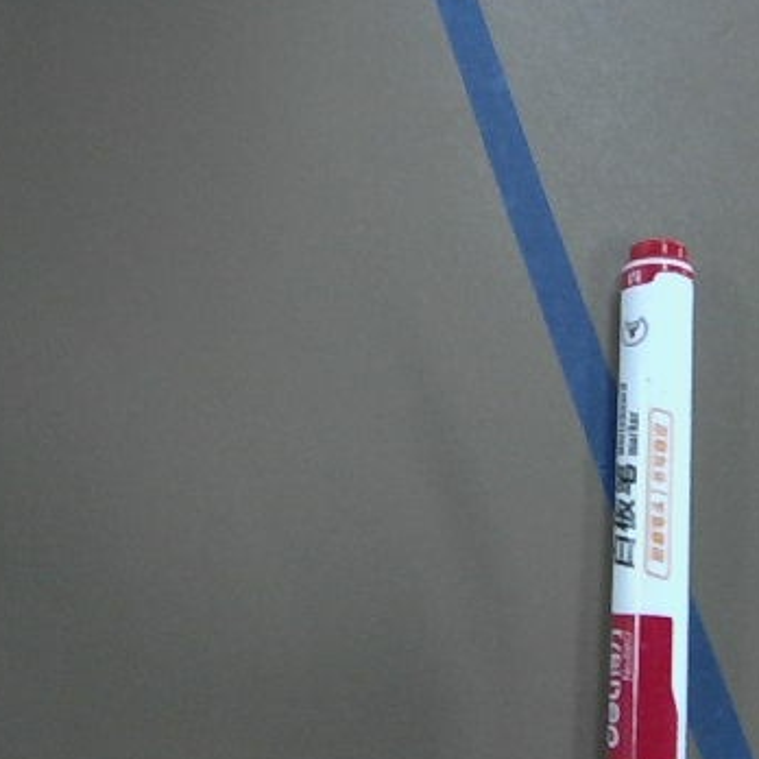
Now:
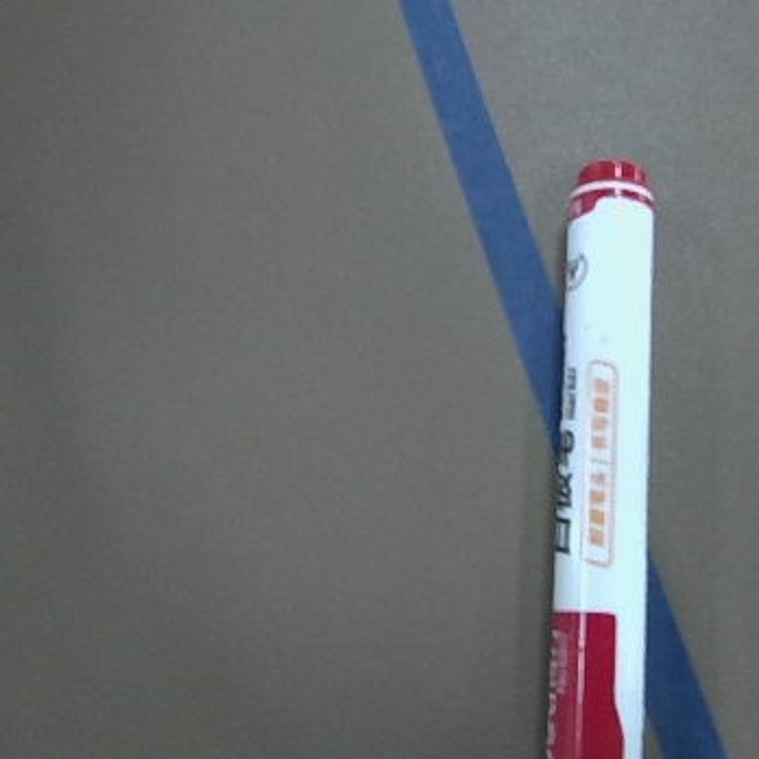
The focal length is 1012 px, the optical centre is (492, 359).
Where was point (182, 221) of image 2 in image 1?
[287, 280]
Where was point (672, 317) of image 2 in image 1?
[700, 368]
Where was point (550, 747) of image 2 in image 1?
[613, 723]
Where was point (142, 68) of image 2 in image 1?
[249, 145]
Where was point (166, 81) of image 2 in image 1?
[270, 157]
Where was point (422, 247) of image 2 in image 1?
[490, 305]
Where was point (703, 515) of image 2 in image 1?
[725, 534]
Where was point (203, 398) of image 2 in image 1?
[310, 432]
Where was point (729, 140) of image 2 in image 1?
[746, 217]
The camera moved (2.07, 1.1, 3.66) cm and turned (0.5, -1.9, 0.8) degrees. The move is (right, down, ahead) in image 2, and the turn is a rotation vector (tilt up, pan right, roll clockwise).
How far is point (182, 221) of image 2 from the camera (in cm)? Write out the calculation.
In image 1: (287, 280)
Lens distortion: small
Corrected for the turn = (287, 280) rotated by (-0.5, 1.9, -0.8) degrees = (321, 292)
Disparity in x = 321 - 182 = 139 px
Pixels from centre = 321 - 492 = -171 px
Depth = (focal length × move right - pixels from centre × move ahead) / disparity = (1012 × 2.07 - (-171) × 3.66) / 139 = (2094.84 - (-625.86)) / 139 = 2720.7 / 139 = 19.6 cm
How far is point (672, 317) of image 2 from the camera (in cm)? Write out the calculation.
In image 1: (700, 368)
Lens distortion: small
Corrected for the turn = (700, 368) rotated by (-0.5, 1.9, -0.8) degrees = (735, 374)
Disparity in x = 735 - 672 = 63 px
Pixels from centre = 735 - 492 = 243 px
Depth = (focal length × move right - pixels from centre × move ahead) / disparity = (1012 × 2.07 - 243 × 3.66) / 63 = (2094.84 - 889.38) / 63 = 1205.46 / 63 = 19.1 cm
